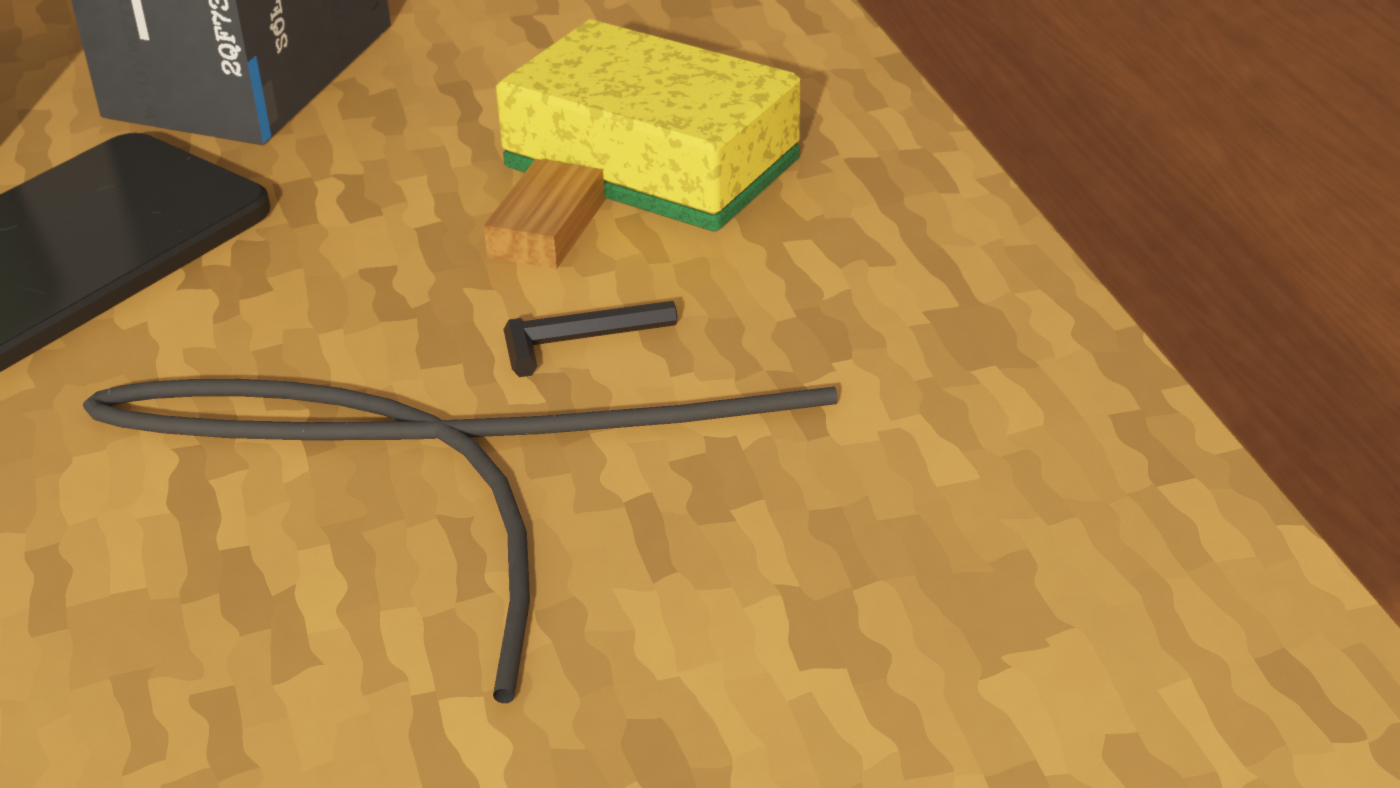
- Compute the depth of the block seen at column 544, row 213 in camera coordinates. Give it in centimetres. Return JSON.
- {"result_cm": 57.8}
- Depth to the sponge seen at column 654, row 121, please. Give it in centimetres. Return JSON.
- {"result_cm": 58.2}
- For the surface at column 737, row 73 and the surface at column 1123, row 678, how much farther from the camera is the first (centimetres)? Return JSON.
- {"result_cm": 17.5}
